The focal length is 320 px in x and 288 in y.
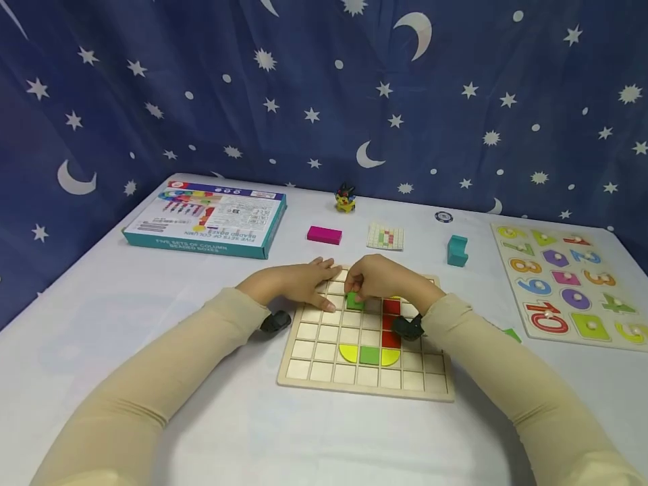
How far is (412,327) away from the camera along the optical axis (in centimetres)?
41.2

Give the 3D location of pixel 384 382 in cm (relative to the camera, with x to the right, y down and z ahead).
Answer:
(7.6, 19.6, 40.1)

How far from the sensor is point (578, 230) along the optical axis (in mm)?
652

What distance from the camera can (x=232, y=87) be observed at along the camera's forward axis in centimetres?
56.6

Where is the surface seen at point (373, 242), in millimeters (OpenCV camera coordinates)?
(95, -2, 606)

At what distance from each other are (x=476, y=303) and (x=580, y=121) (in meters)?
0.421

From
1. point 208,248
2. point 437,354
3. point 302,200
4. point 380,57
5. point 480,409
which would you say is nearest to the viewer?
point 480,409

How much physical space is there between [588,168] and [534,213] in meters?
0.144

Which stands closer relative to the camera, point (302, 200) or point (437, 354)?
point (437, 354)

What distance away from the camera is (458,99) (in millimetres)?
542

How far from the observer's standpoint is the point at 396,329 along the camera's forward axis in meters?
0.436

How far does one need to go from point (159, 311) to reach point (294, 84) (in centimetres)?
43.8

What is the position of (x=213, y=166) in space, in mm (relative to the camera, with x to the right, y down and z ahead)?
(-228, -177, 709)

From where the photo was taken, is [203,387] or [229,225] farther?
[229,225]

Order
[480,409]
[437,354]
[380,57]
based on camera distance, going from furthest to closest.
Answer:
[380,57], [437,354], [480,409]

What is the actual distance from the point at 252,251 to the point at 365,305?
211mm

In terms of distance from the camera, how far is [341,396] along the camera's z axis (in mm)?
389

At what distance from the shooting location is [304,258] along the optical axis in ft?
1.848

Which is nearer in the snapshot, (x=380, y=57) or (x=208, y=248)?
(x=380, y=57)

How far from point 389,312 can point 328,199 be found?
33.1 centimetres

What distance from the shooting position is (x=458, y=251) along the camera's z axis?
22.82 inches

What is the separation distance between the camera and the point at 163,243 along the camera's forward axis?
22.17 inches

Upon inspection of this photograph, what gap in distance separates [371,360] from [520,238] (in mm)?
438
